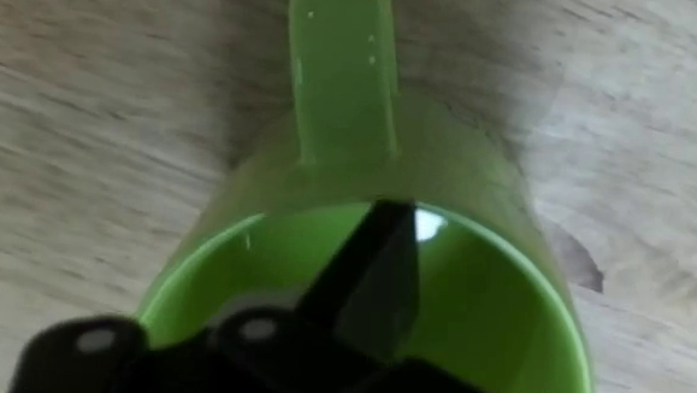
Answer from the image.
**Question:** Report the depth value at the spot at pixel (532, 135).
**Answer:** Approx. 241 mm

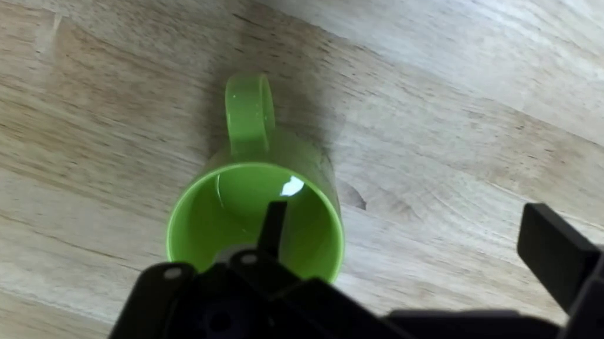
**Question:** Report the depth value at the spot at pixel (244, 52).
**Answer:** Approx. 273 mm

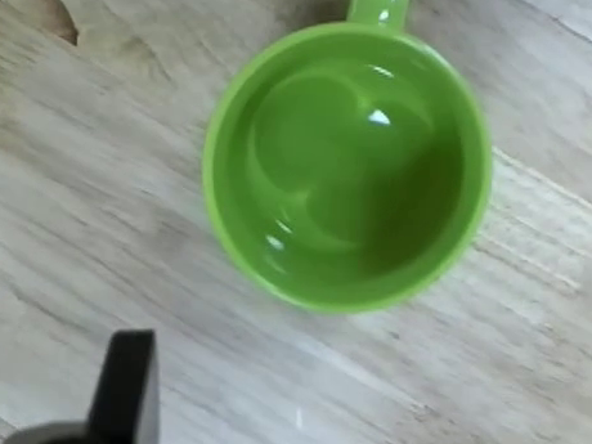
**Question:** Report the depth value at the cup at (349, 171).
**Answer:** Approx. 362 mm

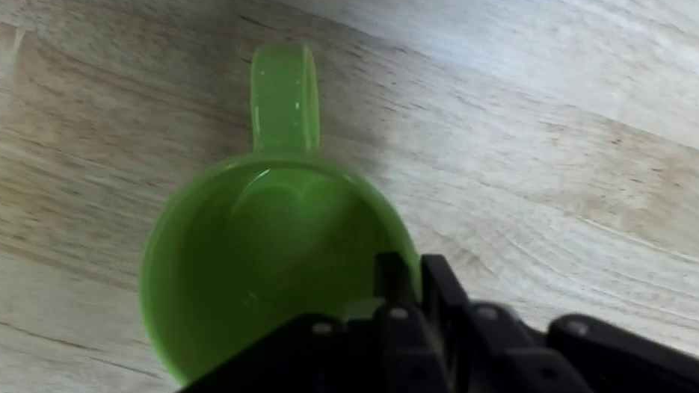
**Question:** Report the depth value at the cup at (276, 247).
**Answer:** Approx. 233 mm

